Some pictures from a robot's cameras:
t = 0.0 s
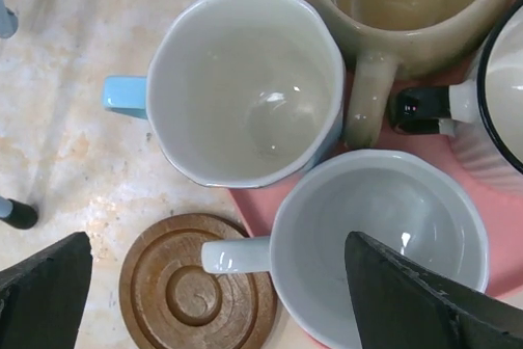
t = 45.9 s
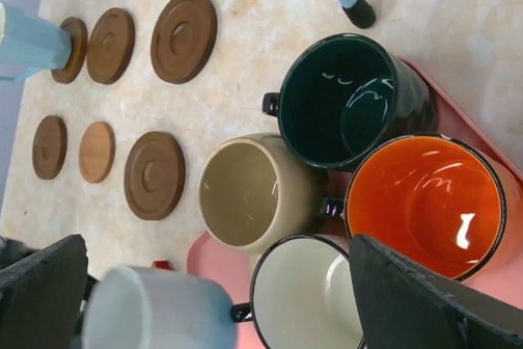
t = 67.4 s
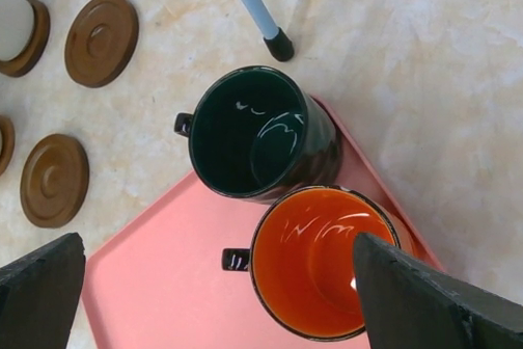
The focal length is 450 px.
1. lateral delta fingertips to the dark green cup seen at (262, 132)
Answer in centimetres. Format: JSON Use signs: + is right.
{"right_cm": 3.1}
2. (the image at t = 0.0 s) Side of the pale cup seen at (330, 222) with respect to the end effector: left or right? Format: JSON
{"result": "right"}
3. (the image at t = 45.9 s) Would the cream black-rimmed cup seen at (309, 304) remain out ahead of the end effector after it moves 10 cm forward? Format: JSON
{"result": false}
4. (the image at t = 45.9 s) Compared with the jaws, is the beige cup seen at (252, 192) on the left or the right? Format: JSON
{"result": "right"}
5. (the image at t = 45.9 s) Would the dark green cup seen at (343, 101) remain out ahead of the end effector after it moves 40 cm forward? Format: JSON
{"result": false}
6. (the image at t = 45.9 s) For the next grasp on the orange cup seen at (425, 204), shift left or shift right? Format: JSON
{"result": "right"}
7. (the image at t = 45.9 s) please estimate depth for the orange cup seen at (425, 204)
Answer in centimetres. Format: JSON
{"result_cm": 31.5}
